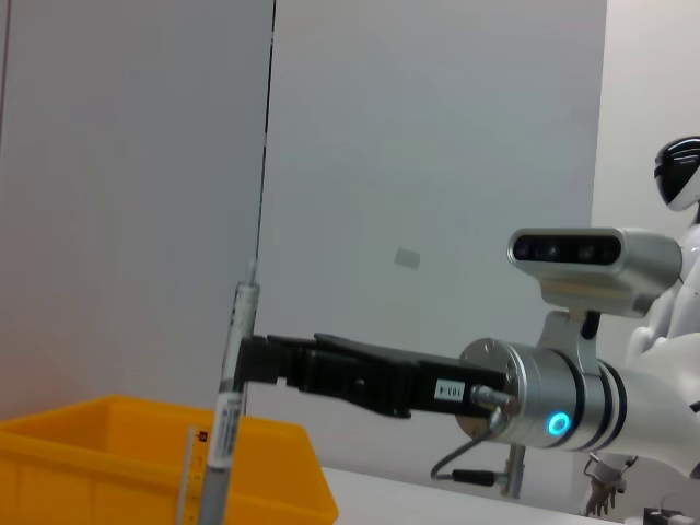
- What's the distance from my viewpoint to pixel (62, 71), in inches? Just the number.
= 21.0
- Depth check: which is nearer the camera, pixel (149, 72) or pixel (384, 275)?
= pixel (149, 72)
- From where this photo was taken, how far away is pixel (91, 106), in inches? Just the number.
= 22.2
- What is the depth value of pixel (296, 23), in inches? Just the number.
= 33.0
- Give the depth of pixel (533, 290) relative to the camera. (in inches) Just the number.
= 30.1
